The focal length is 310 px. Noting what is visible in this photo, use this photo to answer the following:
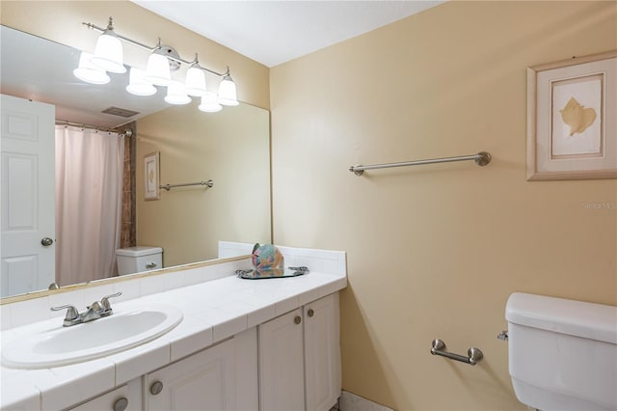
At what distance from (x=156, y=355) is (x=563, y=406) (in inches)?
53.3

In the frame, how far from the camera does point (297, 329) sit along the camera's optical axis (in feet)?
4.99

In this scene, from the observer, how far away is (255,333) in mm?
1317

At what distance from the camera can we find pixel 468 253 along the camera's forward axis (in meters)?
1.44

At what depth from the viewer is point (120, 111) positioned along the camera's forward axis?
1.48 metres

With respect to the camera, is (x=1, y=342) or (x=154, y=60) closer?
(x=1, y=342)

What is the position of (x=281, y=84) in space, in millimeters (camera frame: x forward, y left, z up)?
(2127, 187, 823)

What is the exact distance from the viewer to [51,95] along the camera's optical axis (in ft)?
4.15

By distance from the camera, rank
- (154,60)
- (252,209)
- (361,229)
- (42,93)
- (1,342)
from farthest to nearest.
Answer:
(252,209)
(361,229)
(154,60)
(42,93)
(1,342)

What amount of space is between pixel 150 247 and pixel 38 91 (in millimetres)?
790

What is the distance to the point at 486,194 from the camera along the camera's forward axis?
1.39 m

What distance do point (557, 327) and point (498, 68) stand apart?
3.45 feet

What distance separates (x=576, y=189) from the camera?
121 centimetres

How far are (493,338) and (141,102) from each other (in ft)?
6.50

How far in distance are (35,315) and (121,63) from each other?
1.07m

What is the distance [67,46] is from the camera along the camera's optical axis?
127cm

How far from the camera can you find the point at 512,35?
1.33 metres

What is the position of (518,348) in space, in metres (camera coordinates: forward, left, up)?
(1.13, -0.76, -0.52)

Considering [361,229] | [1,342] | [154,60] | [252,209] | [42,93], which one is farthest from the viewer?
[252,209]

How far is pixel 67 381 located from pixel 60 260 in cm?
68

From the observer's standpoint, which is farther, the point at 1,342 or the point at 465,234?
the point at 465,234

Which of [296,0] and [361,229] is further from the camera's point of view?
[361,229]

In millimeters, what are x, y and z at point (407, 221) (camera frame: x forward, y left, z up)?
(1606, -508, -82)
